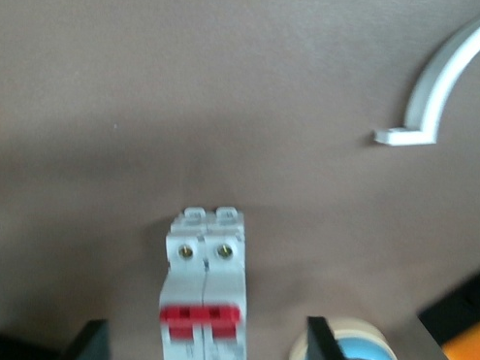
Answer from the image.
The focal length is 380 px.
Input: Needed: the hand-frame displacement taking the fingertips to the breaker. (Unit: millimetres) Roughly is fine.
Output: 1 mm to the left; 18 mm up; 9 mm back
